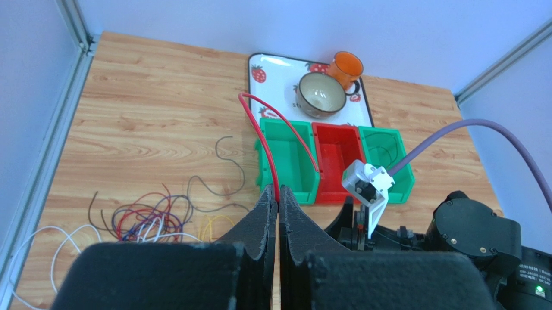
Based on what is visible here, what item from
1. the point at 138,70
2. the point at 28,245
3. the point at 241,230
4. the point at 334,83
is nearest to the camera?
the point at 241,230

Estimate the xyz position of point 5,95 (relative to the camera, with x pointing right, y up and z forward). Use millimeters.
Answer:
(-453, 102, 458)

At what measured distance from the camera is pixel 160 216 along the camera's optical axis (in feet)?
1.764

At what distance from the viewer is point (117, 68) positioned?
2.167 ft

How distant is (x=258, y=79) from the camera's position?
0.761 m

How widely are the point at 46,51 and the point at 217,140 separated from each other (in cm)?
38.2

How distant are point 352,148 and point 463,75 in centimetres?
56.9

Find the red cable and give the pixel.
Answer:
[242, 95]

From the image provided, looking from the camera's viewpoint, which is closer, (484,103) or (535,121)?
(535,121)

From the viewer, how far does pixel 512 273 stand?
26.9 centimetres

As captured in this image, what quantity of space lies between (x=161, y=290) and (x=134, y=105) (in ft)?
2.270

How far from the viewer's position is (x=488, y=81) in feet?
2.988

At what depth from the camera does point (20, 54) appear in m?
0.488

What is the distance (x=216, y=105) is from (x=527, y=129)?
2.870ft

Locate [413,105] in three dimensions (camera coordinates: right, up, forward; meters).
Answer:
(0.431, 0.169, 0.897)

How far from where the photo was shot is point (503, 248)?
233mm

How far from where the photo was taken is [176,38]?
733 mm

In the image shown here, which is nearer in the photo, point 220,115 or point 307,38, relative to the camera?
point 220,115
